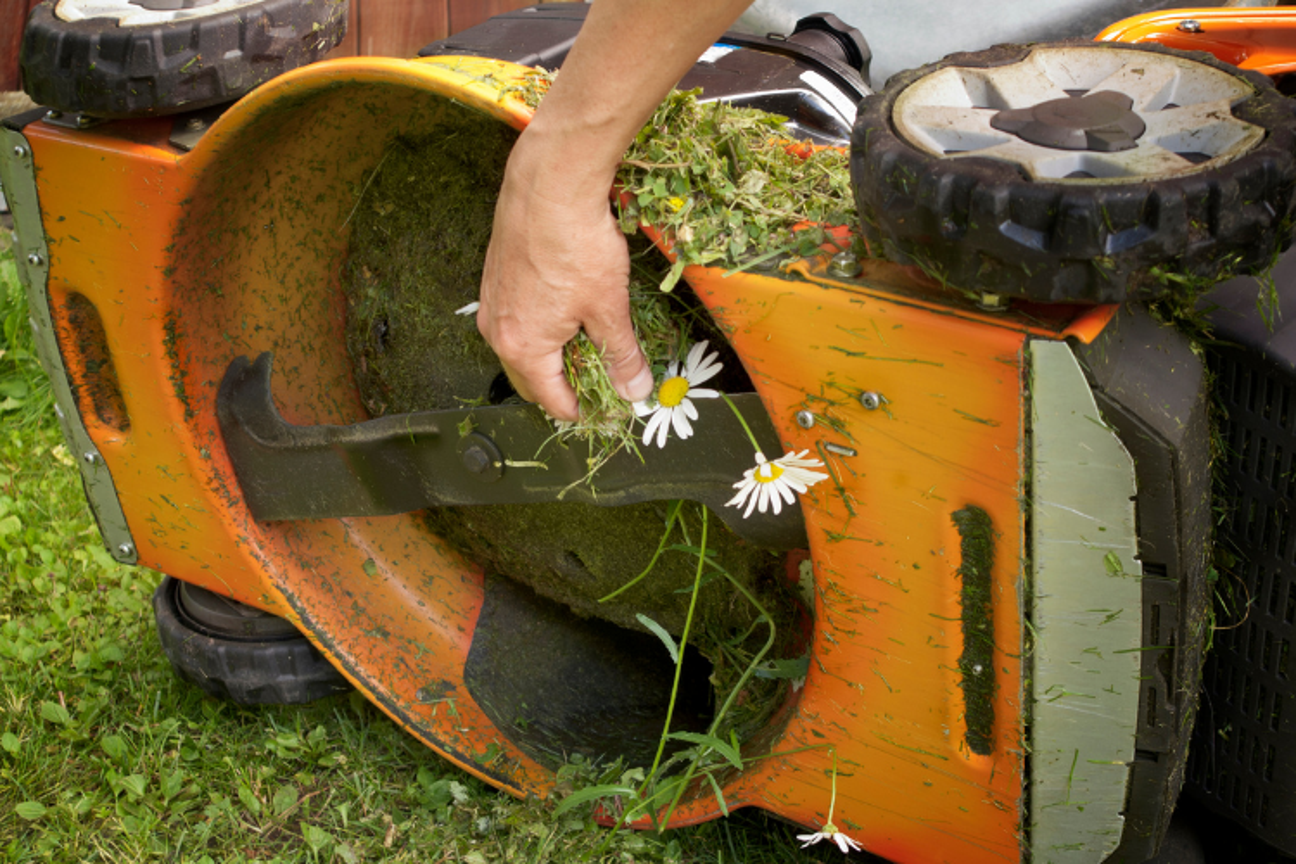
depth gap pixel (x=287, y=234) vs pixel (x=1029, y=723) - 0.215 m
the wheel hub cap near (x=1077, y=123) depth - 0.809 m
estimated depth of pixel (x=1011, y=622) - 0.870 m
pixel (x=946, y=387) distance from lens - 0.832 m
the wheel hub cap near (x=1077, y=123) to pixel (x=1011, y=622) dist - 0.246 m
